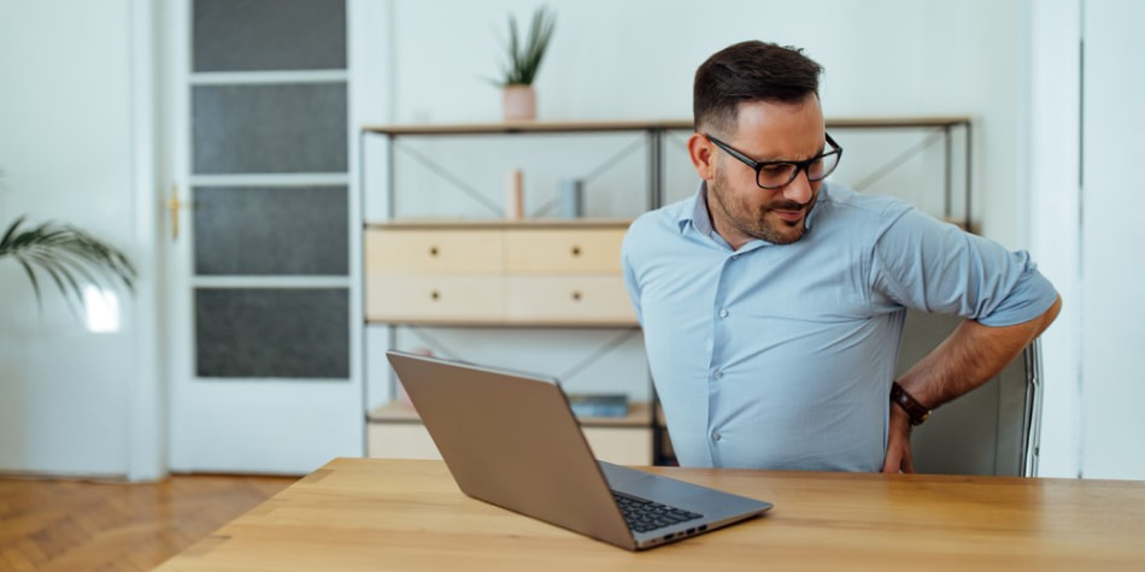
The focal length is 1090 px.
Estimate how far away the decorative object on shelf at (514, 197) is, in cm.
392.0
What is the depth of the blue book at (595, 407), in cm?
385.2
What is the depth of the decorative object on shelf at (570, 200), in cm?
392.4
